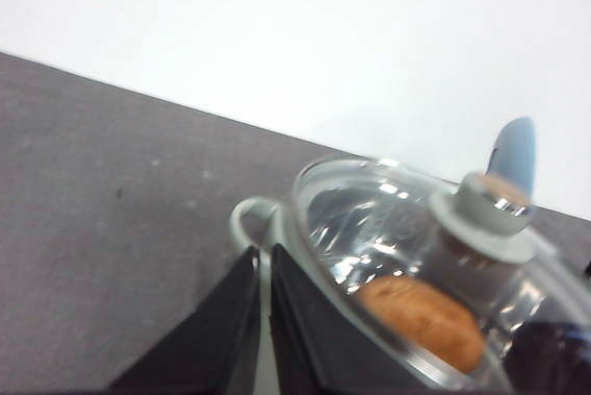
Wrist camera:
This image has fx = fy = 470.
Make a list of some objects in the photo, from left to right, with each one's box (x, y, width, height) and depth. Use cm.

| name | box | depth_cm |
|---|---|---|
| pot with glass lid | [230, 156, 361, 239] | 35.3 |
| orange bread | [356, 276, 129, 97] | 33.1 |
| blue plastic object | [487, 117, 49, 79] | 51.0 |

